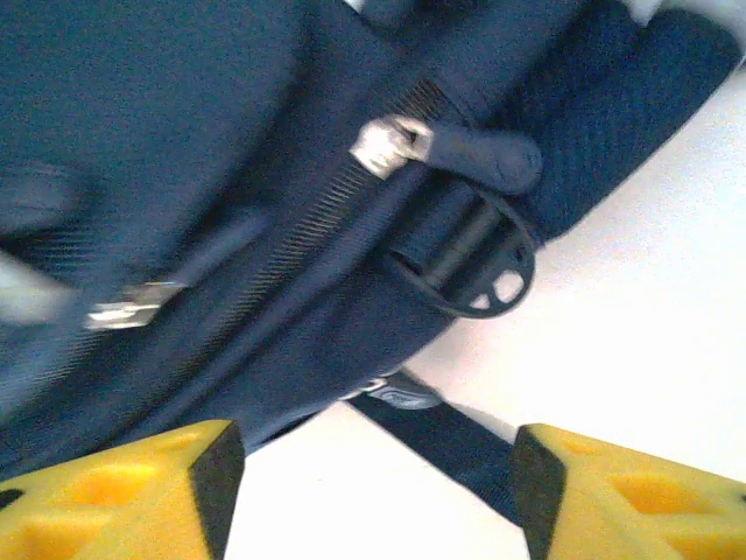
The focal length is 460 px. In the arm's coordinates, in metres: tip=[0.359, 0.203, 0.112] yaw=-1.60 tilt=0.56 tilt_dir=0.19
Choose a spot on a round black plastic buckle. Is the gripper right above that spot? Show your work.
Round black plastic buckle: pixel (472, 274)
Spot straight below the gripper: (403, 386)
Gap right in the image ≈ 0.022 m
Gap up in the image ≈ 0.038 m
Image right, in the arm's axes = (cos(yaw), sin(yaw)) = (cos(-1.60), sin(-1.60)) = (-0.029, -1.000)
Image up, in the arm's axes = (-sin(yaw), cos(yaw)) = (1.000, -0.029)
Move = gap right * image right + gap up * image up = 0.022 * (-0.029, -1.000) + 0.038 * (1.000, -0.029) = (0.037, -0.023) m
Goal = tip + move = (0.359, 0.203) + (0.037, -0.023) = (0.396, 0.180) m
Length of the move = sqrt(0.037^2 + (-0.023)^2) = 0.044 m
Lined up (within 0.02 m)? 0.044 >= 0.02, so no
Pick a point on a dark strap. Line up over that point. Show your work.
Dark strap: pixel (449, 438)
Spot straight below the gripper: (403, 386)
Gap right in the image ≈ 0.018 m
Gap up in the image ≈ -0.022 m
Image right, in the arm's axes = (cos(yaw), sin(yaw)) = (cos(-1.60), sin(-1.60)) = (-0.029, -1.000)
Image up, in the arm's axes = (-sin(yaw), cos(yaw)) = (1.000, -0.029)
Move = gap right * image right + gap up * image up = 0.018 * (-0.029, -1.000) + (-0.022) * (1.000, -0.029) = (-0.023, -0.017) m
Goal = tip + move = (0.359, 0.203) + (-0.023, -0.017) = (0.336, 0.186) m
Length of the move = sqrt((-0.023)^2 + (-0.017)^2) = 0.029 m
Lined up before moving (within 0.02 m)? 0.029 >= 0.02, so no
